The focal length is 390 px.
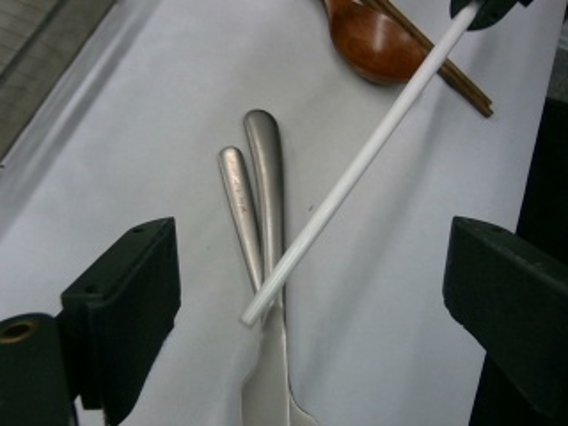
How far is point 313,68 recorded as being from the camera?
227 mm

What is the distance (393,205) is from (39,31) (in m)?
0.198

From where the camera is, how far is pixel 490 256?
0.271 feet

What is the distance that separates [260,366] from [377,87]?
0.165m

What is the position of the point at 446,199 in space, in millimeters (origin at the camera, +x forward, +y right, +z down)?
(206, 87, -7)

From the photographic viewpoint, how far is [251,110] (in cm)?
21.1

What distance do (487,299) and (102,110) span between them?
207 mm

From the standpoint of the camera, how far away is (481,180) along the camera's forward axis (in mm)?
211

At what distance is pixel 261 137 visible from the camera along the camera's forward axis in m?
0.206

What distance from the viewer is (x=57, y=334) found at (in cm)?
6.2

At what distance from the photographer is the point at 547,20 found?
24.8 centimetres

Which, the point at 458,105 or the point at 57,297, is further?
the point at 458,105

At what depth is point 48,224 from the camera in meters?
0.191

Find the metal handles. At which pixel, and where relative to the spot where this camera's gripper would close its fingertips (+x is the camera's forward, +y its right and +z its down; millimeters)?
[270,189], offset (83, -16, -20)

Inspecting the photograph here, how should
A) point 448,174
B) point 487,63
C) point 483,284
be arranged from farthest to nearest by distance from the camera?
1. point 487,63
2. point 448,174
3. point 483,284

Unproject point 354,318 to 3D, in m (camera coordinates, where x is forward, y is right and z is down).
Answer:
(0.185, 0.034, 0.051)

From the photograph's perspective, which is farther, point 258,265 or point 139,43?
point 139,43

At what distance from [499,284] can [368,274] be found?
0.113 meters
